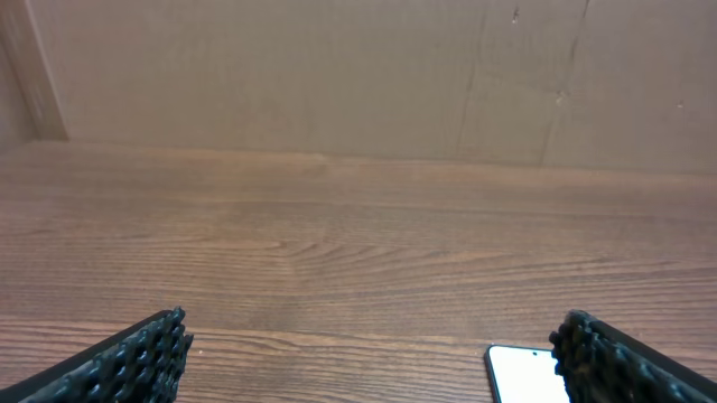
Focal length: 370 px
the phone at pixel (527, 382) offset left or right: 125 mm to the right
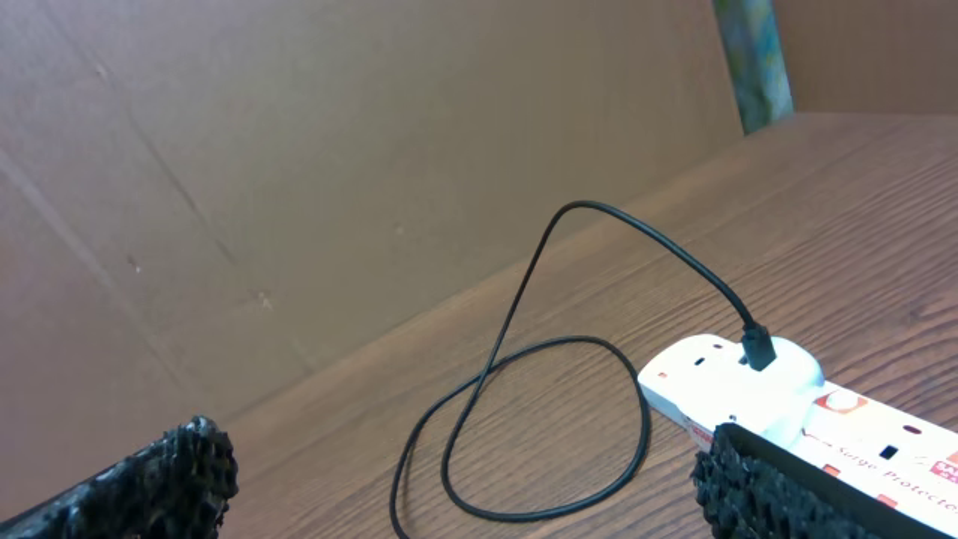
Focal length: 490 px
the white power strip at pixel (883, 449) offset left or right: 186 mm to the right
